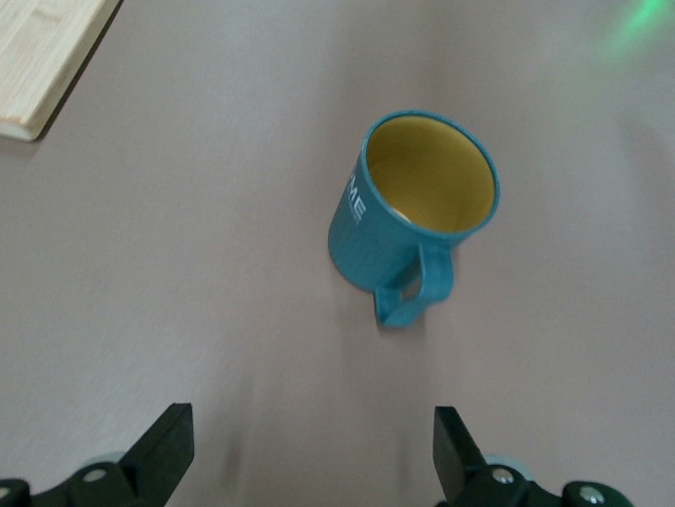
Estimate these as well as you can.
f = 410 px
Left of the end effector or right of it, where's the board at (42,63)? Left.
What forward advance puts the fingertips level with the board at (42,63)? 12.1 cm.
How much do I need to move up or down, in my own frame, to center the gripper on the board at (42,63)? Up: 18.1 cm.
